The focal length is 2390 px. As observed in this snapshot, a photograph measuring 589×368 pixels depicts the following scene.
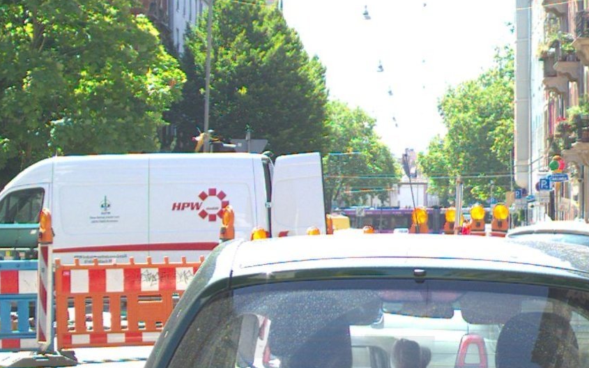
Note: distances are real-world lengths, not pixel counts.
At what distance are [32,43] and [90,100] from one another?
3049mm

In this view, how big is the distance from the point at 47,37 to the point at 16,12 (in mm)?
960

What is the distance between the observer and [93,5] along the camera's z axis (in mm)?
45771

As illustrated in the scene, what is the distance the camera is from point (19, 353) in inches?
1078

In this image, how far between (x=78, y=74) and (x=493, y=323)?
128 ft

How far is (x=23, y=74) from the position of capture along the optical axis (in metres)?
46.2

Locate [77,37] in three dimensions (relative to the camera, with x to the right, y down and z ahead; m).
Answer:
(-4.34, -2.91, 48.36)

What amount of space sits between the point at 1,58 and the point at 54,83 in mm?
1207

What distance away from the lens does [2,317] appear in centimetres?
3131

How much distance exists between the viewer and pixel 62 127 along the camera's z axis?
4697 centimetres

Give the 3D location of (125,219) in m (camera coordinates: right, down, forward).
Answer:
(-2.68, 0.55, 38.11)

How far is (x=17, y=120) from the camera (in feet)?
150

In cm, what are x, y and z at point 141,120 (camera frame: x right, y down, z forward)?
(-299, -122, 4712)

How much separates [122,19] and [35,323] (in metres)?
25.0

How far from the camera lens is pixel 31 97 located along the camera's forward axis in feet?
151

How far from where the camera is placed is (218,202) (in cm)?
3805

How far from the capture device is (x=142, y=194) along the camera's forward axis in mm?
38215
